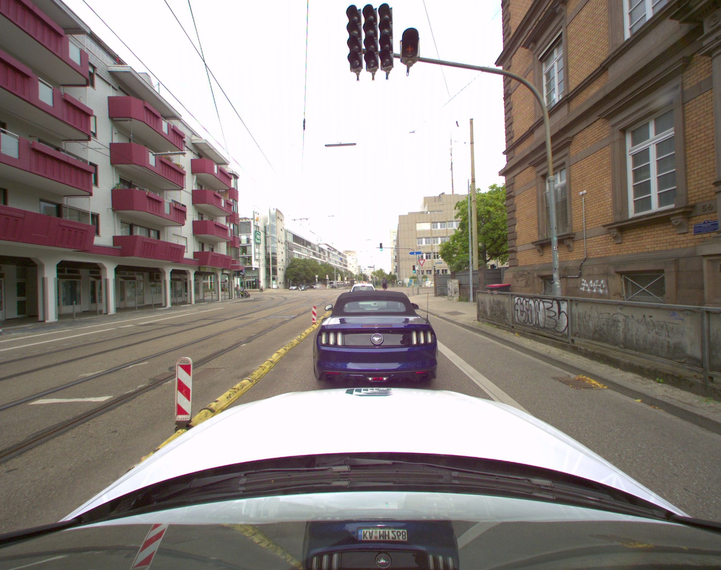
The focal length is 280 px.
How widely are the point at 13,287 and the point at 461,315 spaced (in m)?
23.2

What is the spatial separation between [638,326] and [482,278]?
10963mm

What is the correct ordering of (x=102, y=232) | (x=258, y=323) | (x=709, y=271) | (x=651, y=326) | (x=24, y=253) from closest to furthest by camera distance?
(x=651, y=326), (x=709, y=271), (x=258, y=323), (x=24, y=253), (x=102, y=232)

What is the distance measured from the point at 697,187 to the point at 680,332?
13.6 feet

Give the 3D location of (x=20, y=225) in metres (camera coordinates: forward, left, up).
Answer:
(11.27, 13.43, 2.33)

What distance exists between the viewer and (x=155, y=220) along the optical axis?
1956 cm

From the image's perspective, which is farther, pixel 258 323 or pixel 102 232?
pixel 102 232

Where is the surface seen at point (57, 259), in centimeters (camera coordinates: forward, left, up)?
(1394, 1481, 123)

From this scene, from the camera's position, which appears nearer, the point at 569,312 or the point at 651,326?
the point at 651,326

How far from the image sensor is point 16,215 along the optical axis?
11.1 meters

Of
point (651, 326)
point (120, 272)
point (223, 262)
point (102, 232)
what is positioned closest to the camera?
point (651, 326)

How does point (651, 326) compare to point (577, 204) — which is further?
point (577, 204)

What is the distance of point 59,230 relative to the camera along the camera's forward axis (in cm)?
1269

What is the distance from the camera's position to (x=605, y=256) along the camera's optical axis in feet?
24.8

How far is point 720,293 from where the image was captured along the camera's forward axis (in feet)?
15.9

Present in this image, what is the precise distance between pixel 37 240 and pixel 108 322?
438 centimetres

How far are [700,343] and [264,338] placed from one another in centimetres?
832

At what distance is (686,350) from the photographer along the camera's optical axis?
3428mm

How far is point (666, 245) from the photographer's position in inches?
240

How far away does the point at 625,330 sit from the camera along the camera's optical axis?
4.25 m

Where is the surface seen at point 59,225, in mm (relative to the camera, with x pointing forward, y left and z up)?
(12689, 13418, 2623)

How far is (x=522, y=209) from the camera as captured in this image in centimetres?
1126

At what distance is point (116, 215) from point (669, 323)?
24040mm
